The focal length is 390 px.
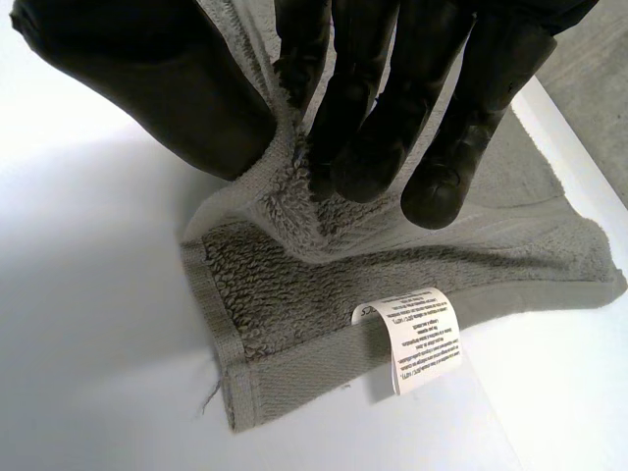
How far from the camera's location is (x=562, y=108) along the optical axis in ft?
1.996

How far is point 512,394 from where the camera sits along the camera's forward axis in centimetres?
20.4

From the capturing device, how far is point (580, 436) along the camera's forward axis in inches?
8.32

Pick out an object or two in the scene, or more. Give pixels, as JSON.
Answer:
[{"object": "white care label", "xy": [417, 335]}]

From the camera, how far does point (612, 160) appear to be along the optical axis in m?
0.566

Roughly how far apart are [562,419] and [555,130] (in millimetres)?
474

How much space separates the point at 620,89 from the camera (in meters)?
0.552

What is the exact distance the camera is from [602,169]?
0.576m

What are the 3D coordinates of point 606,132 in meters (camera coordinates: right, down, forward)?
(0.441, -0.148, 0.569)

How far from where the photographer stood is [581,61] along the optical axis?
1.914 ft

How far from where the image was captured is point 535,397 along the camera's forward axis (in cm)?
21.0

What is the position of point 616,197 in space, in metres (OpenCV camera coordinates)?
(0.446, -0.050, 0.557)
